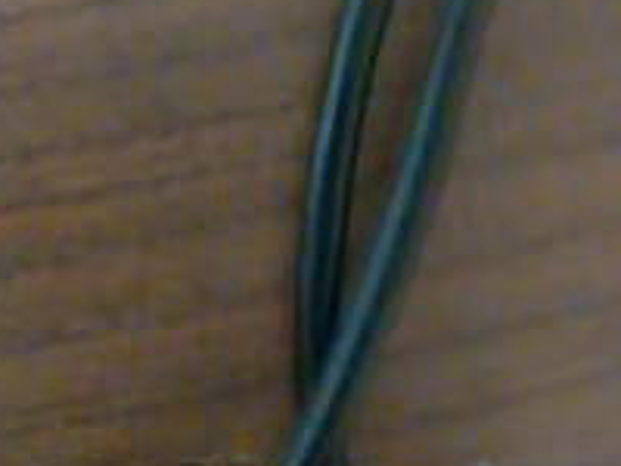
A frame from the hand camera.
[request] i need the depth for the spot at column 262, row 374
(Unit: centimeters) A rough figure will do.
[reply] 10 cm
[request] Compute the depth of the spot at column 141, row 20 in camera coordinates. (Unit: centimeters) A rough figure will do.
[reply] 10 cm
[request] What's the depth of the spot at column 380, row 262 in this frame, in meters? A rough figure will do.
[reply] 0.10 m
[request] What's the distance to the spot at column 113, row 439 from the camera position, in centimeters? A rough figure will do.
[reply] 10 cm
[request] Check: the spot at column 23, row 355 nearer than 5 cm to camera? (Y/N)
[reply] N
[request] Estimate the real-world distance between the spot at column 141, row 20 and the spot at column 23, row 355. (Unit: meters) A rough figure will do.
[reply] 0.04 m
